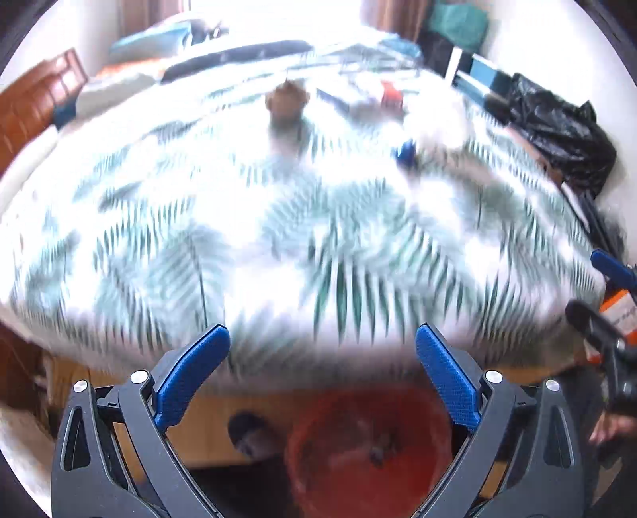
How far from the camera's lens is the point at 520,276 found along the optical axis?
0.19m

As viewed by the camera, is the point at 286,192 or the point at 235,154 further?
the point at 235,154

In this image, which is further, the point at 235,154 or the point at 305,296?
the point at 235,154

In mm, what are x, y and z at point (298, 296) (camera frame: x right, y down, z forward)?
(-13, 27, 175)

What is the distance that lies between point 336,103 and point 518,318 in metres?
0.42

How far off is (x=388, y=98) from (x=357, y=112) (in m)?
0.07

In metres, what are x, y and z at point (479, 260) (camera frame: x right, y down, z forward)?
(0.155, 0.001, 0.195)

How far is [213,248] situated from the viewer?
0.643ft

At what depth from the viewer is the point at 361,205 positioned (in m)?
0.23

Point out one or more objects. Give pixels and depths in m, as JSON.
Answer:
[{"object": "leaf-print bedspread", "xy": [279, 239], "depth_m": 0.202}, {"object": "bin", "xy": [370, 450], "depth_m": 0.465}]

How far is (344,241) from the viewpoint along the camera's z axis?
0.662 ft

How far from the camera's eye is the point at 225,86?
44.8 cm

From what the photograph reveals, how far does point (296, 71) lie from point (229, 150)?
16.92 inches

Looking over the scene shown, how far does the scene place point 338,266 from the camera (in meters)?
0.19

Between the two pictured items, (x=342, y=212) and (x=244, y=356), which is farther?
(x=342, y=212)

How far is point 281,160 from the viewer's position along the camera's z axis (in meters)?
0.27

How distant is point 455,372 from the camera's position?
7.2cm

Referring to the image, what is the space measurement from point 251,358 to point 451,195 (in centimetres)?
25.9
